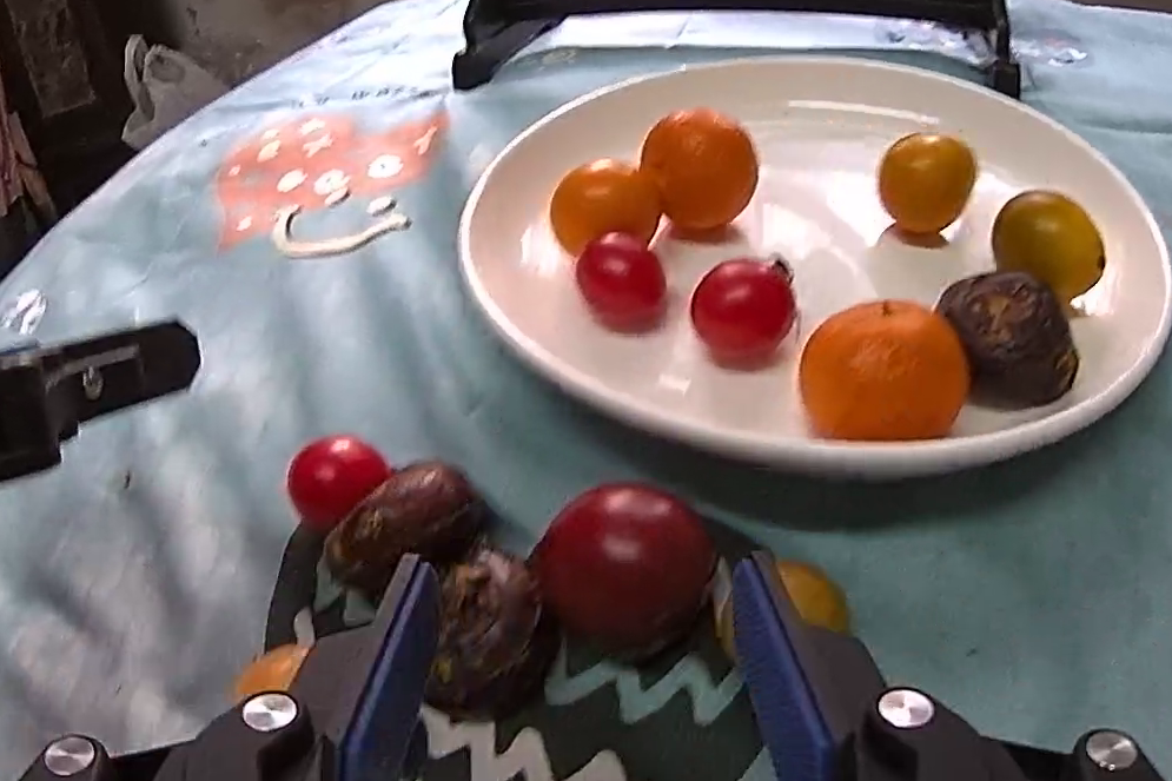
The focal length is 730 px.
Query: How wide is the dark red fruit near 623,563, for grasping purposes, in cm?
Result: 3.8
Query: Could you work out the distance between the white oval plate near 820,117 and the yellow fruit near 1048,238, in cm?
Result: 15.2
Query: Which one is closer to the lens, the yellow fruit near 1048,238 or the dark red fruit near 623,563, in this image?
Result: dark red fruit
